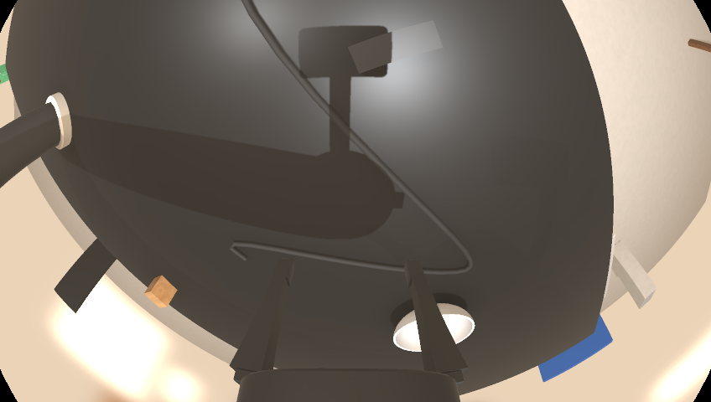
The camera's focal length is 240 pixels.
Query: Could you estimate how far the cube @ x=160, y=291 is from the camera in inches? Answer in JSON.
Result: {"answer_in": 11.7}
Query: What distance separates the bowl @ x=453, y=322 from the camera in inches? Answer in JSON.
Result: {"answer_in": 11.8}
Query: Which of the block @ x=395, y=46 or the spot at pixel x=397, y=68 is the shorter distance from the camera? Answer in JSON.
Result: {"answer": "block @ x=395, y=46"}
